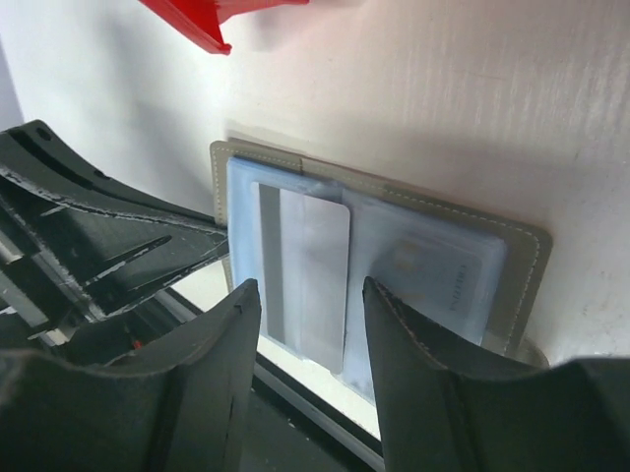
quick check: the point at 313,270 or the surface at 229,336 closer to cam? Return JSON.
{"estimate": "surface at 229,336"}

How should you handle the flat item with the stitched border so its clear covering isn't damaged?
Grip gently by the stitched edge

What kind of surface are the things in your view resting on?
They are resting on a pale, smooth, flat surface.

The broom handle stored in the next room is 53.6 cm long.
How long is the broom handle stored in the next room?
53.6 cm

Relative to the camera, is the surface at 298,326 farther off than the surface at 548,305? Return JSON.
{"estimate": true}

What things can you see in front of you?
A stitched wallet-like holder, a red object, black gripper parts

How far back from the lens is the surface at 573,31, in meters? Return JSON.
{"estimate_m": 0.100}

